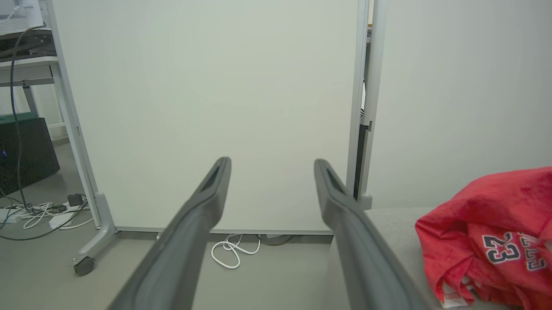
how far is it the point at x=384, y=81 to the point at x=476, y=94
Use mm.
=> Approximately 292 millimetres
600 millimetres: is the point at x=263, y=194 farther than that from the camera? Yes or no?
=> Yes
Does the point at x=437, y=109 fall at a range of less than 350 millimetres from the camera? Yes or no?
=> No
So how far away from us is the point at x=493, y=230 in this picture? Use mm.
=> Approximately 234 millimetres
What is the distance between the camera and the point at x=384, y=81? Use mm.
=> Approximately 634 millimetres
Checking: how far is the point at x=263, y=194 from the point at x=437, y=109? Use mm.
=> Approximately 642 millimetres
Estimate depth: the point at x=476, y=94. Use mm.
=> Approximately 622 millimetres
I'm wondering how far the point at x=278, y=227 is from the point at x=493, y=230. Use mm.
=> Approximately 674 millimetres
